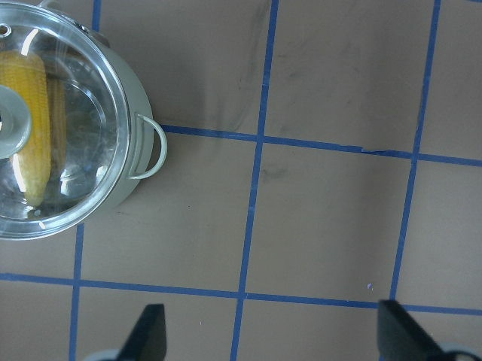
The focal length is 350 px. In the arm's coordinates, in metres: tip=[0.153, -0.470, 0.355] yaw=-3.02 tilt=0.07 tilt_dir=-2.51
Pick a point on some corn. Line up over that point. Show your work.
Corn: pixel (22, 73)
Where the gripper would land: (237, 205)
Gap right in the image ≈ -0.242 m
Gap up in the image ≈ 0.168 m
Image right, in the arm's axes = (cos(yaw), sin(yaw)) = (cos(-3.02), sin(-3.02)) = (-0.993, -0.121)
Image up, in the arm's axes = (-sin(yaw), cos(yaw)) = (0.121, -0.993)
Move = gap right * image right + gap up * image up = -0.242 * (-0.993, -0.121) + 0.168 * (0.121, -0.993) = (0.261, -0.138) m
Target = tip + move = (0.153, -0.470) + (0.261, -0.138) = (0.414, -0.608) m
Length of the move = sqrt(0.261^2 + (-0.138)^2) = 0.295 m
Lined up before moving (within 0.02 m)? 0.295 >= 0.02, so no
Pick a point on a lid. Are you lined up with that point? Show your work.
Lid: pixel (64, 112)
Where the gripper would land: (237, 205)
Gap right in the image ≈ -0.213 m
Gap up in the image ≈ 0.129 m
Image right, in the arm's axes = (cos(yaw), sin(yaw)) = (cos(-3.02), sin(-3.02)) = (-0.993, -0.121)
Image up, in the arm's axes = (-sin(yaw), cos(yaw)) = (0.121, -0.993)
Move = gap right * image right + gap up * image up = -0.213 * (-0.993, -0.121) + 0.129 * (0.121, -0.993) = (0.227, -0.102) m
Target = tip + move = (0.153, -0.470) + (0.227, -0.102) = (0.380, -0.572) m
Length of the move = sqrt(0.227^2 + (-0.102)^2) = 0.249 m
Lined up (within 0.02 m)? 0.249 >= 0.02, so no
